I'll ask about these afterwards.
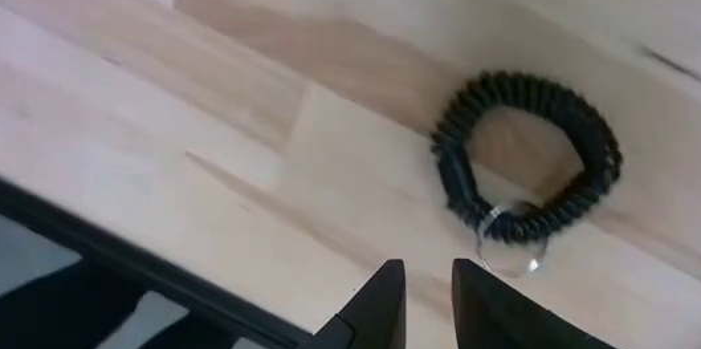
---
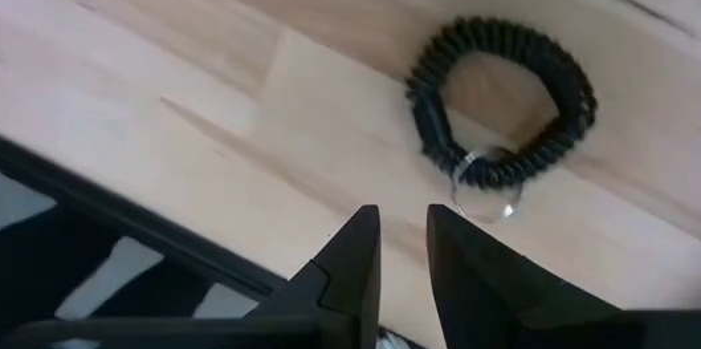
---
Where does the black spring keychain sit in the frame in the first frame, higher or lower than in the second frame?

lower

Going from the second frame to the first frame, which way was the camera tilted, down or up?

up

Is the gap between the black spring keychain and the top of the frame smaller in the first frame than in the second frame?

no

